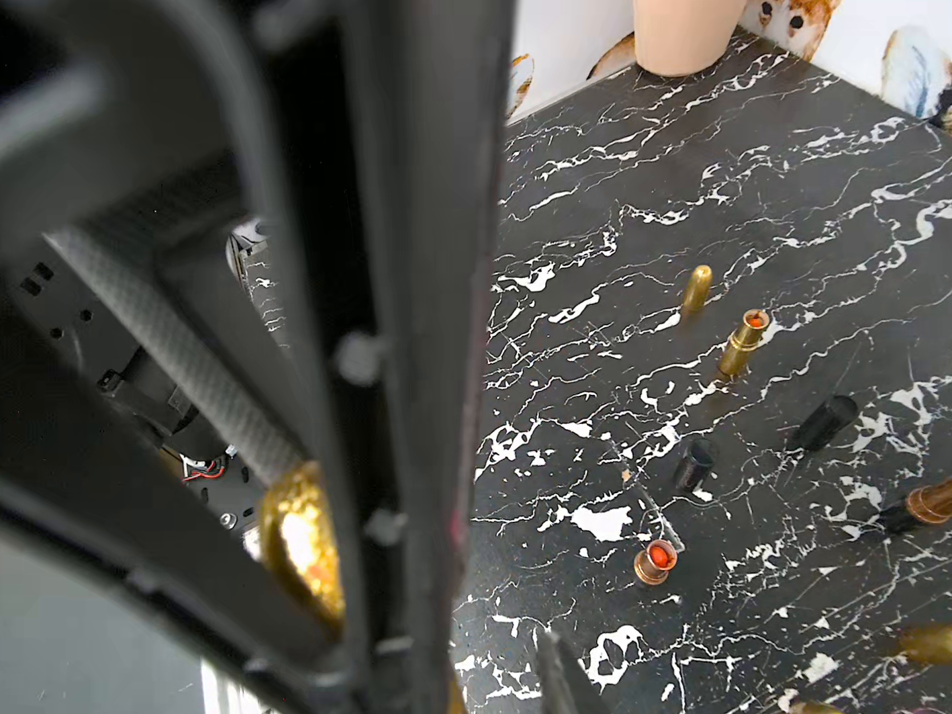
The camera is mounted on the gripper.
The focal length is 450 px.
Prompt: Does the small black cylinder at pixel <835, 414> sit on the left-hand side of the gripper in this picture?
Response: No

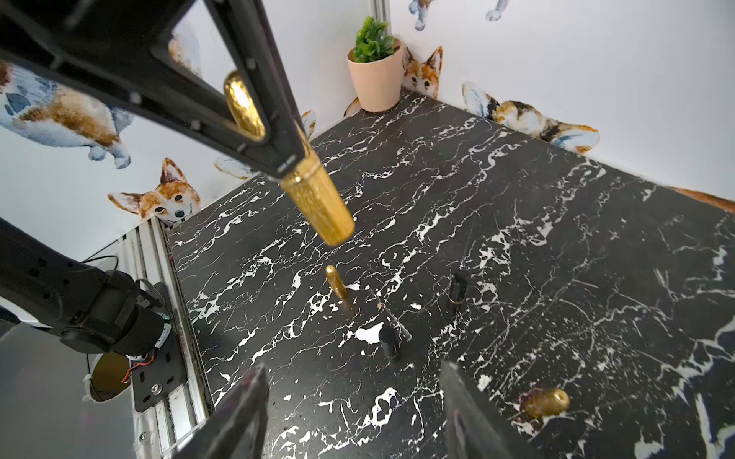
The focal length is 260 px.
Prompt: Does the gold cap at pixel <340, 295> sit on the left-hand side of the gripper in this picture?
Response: Yes

